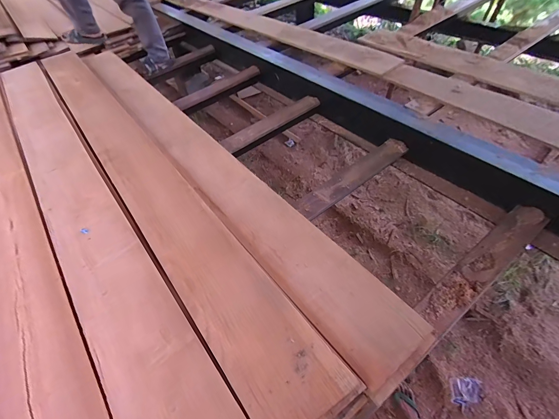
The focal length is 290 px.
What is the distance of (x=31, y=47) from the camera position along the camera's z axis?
79.97 inches

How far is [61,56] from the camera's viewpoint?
1755 millimetres

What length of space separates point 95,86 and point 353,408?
1.715 m

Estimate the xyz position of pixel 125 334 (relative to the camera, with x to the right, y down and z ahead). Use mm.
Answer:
(-328, 266, 580)

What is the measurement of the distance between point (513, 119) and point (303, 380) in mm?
1119

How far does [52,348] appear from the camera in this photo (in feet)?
1.851

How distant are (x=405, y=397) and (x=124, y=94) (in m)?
1.914

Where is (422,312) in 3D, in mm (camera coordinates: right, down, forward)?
(375, 275, 769)

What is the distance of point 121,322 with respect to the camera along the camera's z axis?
59.7 centimetres

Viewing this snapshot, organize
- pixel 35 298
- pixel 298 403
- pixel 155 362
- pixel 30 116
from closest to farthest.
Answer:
pixel 298 403, pixel 155 362, pixel 35 298, pixel 30 116

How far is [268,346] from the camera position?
1.827 feet

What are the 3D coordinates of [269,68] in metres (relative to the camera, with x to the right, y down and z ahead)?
(-0.067, -0.825, 1.720)

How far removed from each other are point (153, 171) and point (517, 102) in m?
1.291

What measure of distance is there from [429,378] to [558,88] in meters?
1.285

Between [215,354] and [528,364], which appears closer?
[215,354]

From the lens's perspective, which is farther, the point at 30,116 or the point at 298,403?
the point at 30,116

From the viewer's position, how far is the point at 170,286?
65.5 centimetres

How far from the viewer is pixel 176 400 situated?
500mm

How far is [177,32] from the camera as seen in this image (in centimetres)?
242.5

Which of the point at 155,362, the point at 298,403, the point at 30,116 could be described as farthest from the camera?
the point at 30,116

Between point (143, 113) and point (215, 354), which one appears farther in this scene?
point (143, 113)

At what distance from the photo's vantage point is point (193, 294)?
63.1 centimetres

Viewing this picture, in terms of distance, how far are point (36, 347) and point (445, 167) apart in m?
1.399
